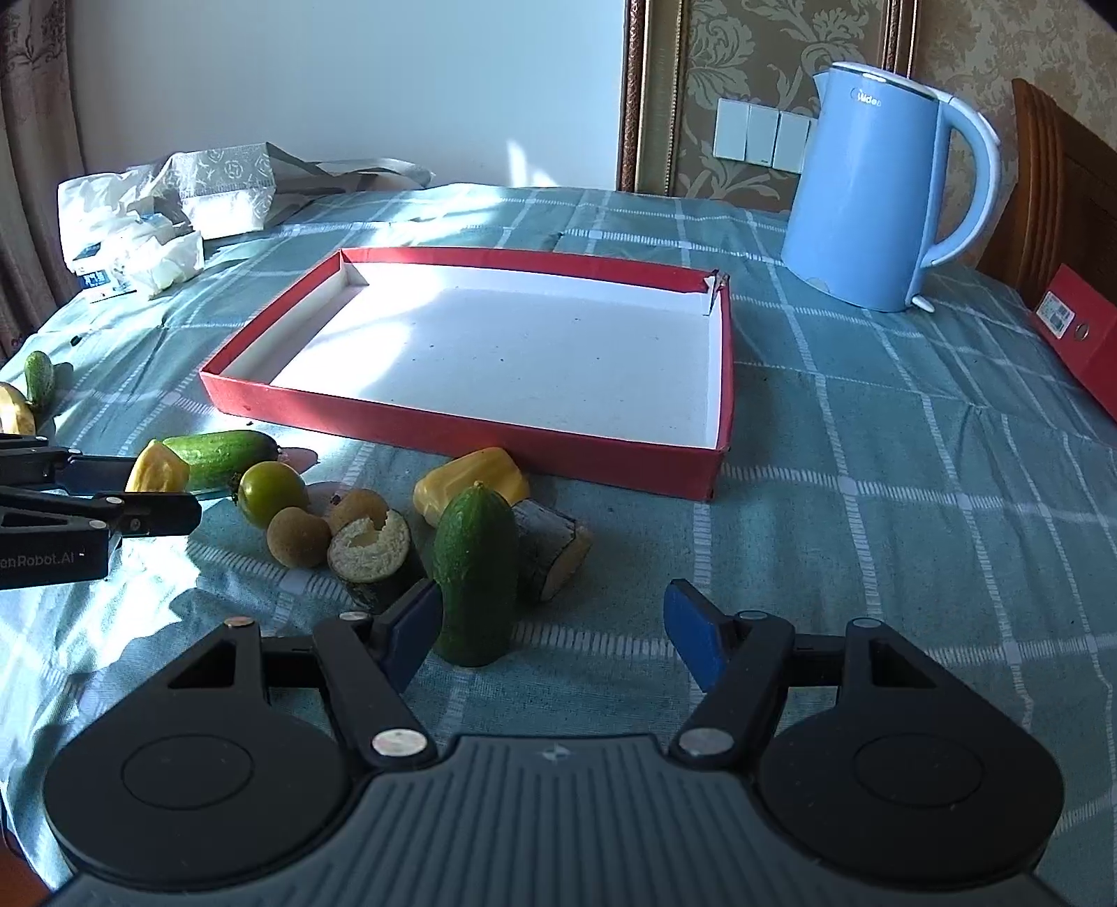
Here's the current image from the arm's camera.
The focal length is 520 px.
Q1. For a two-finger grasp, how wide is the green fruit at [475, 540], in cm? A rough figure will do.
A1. 3

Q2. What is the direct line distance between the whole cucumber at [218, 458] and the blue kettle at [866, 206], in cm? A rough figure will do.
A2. 53

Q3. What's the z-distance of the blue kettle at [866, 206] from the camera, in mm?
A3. 367

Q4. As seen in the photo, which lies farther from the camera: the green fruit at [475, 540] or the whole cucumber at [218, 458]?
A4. whole cucumber

